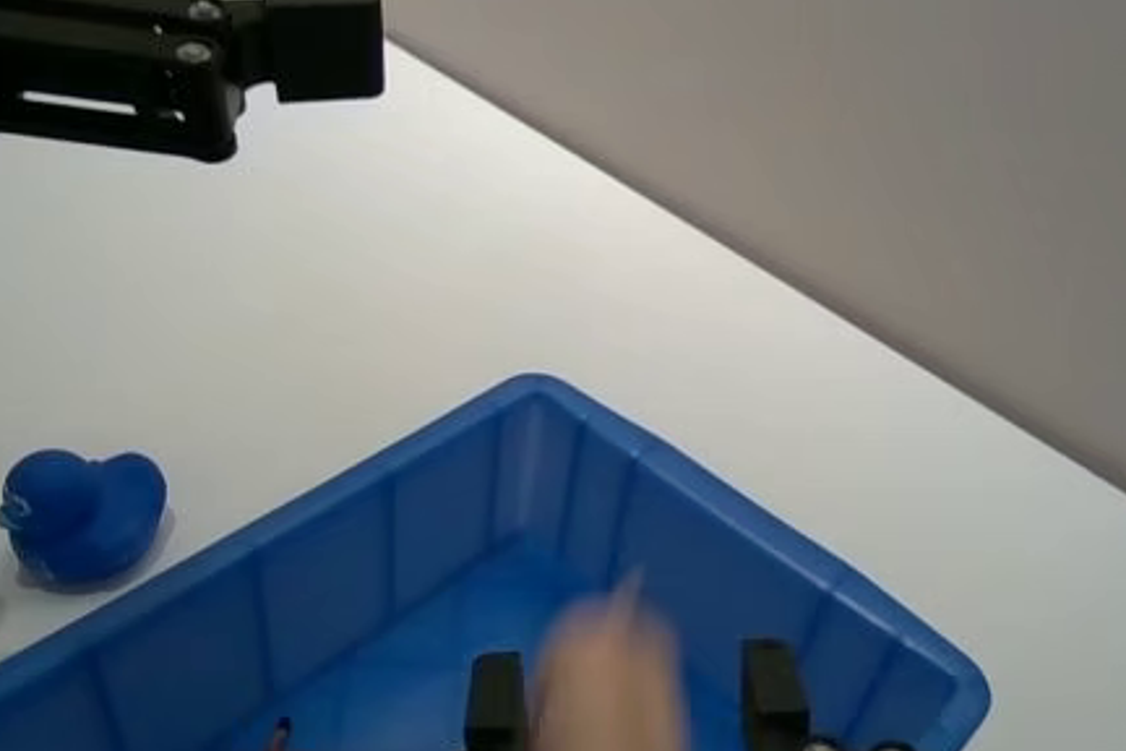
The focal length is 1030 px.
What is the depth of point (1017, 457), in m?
0.465
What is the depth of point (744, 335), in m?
0.507
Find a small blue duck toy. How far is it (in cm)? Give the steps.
Pixel: (82, 517)
Edges: (78, 586), (82, 458)
Apparent size = √((82 - 78)² + (586 - 458)²) = 128 px
True size ≈ 4.4 cm
Distance from the camera = focal length · true size / apparent size = 1030 · 4.4 / 128 = 35.4 cm
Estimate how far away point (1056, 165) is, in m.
0.439
